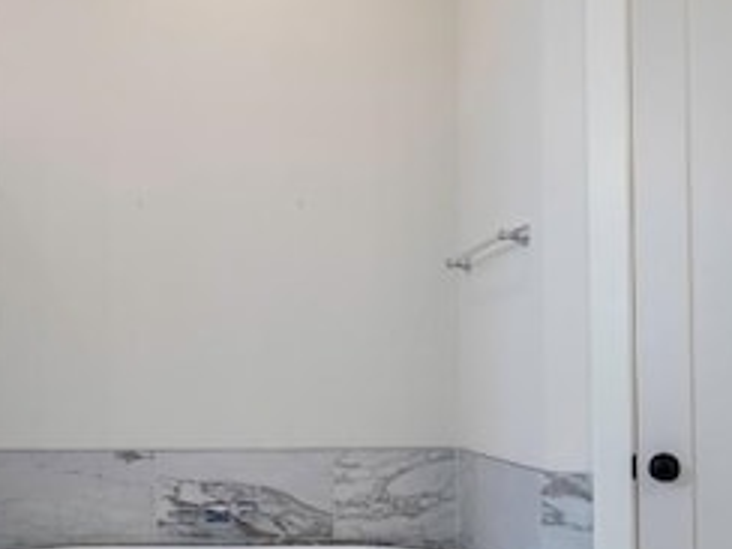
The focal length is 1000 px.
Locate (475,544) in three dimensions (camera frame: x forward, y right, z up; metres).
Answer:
(2.90, 0.31, -0.79)

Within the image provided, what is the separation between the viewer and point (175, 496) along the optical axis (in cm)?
301

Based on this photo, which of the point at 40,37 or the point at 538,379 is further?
the point at 40,37

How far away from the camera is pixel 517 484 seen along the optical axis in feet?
8.10

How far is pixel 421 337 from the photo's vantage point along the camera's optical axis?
126 inches

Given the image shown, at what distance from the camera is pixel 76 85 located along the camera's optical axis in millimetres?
3118

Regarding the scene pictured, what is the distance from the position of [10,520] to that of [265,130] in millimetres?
1467

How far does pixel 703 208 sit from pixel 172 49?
172cm

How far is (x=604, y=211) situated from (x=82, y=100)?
1699 millimetres

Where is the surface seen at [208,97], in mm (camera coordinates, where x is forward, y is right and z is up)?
(3173, -507, 554)

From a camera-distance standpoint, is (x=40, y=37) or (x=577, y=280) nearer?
(x=577, y=280)

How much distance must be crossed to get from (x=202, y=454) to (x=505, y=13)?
1.53 m

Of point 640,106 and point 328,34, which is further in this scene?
point 328,34

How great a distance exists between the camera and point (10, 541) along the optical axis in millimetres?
2928

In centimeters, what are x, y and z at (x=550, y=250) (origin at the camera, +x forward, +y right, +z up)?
(232, 40, 5)

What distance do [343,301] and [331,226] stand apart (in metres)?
0.24

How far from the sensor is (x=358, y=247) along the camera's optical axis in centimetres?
319

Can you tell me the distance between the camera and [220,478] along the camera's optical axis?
3041 mm

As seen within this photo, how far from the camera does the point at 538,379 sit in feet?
7.70

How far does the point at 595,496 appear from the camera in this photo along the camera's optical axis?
219cm

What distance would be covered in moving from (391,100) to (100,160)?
0.94 metres
